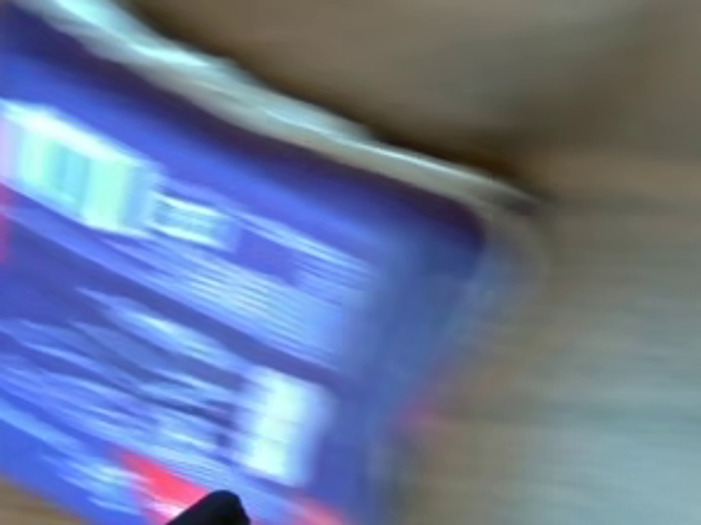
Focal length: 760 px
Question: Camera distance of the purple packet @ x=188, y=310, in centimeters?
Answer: 20.8

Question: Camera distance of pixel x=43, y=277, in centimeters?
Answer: 22.7

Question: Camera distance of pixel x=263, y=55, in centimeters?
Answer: 20.8

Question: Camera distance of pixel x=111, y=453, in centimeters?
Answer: 24.3

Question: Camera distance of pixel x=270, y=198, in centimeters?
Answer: 18.6

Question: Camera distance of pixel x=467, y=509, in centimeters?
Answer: 23.4

